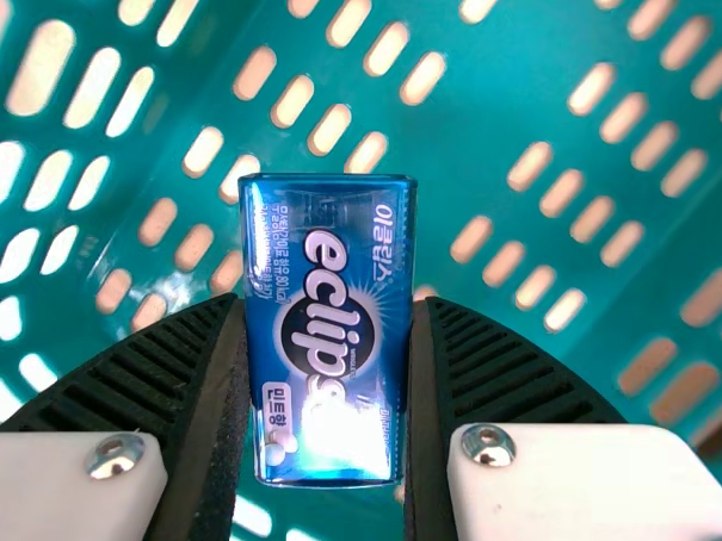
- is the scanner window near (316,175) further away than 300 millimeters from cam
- I can't spot any scanner window.
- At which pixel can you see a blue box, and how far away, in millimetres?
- (328,348), 110 millimeters
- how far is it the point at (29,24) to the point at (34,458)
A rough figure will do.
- approx. 95 millimeters
